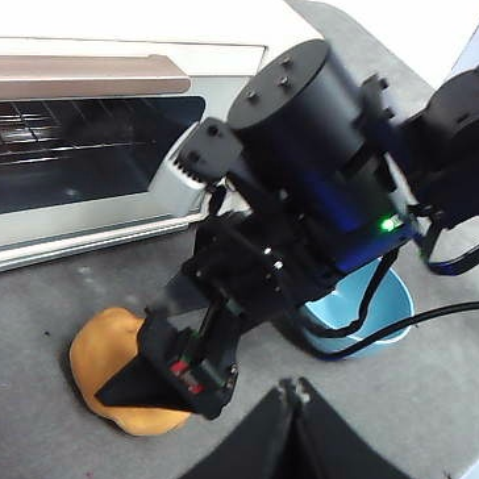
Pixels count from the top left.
1. teleop check: sideways distance from claw to the blue bowl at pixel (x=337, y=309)? (in cm)
Right: 4.1 cm
2. How much reach is still needed along the approach axis to get level with the blue bowl? (in cm)
~41.0 cm
